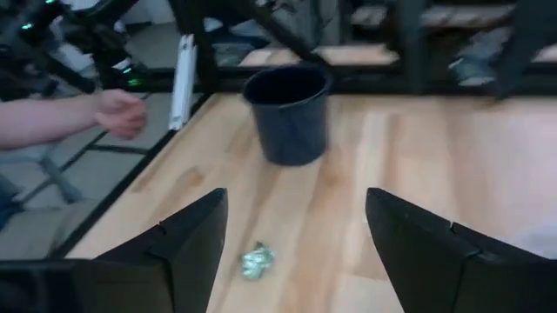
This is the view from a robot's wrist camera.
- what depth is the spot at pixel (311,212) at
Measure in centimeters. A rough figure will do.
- 28 cm
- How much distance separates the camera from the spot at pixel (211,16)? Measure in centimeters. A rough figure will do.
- 45 cm
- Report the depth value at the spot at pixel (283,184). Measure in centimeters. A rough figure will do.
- 32 cm
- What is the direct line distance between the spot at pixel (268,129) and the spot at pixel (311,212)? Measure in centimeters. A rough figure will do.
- 10 cm
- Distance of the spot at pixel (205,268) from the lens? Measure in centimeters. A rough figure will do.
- 8 cm
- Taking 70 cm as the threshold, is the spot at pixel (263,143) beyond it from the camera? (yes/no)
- no
